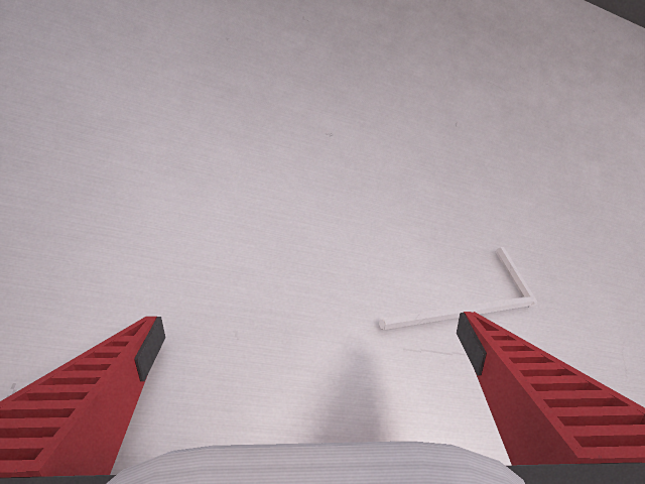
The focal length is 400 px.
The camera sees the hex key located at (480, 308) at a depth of 6.6 in.
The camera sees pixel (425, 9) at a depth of 14.7 in.
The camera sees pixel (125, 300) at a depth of 4.9 in.
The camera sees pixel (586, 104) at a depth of 14.5 in.
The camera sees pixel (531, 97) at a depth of 13.1 in.
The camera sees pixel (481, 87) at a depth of 12.3 in.
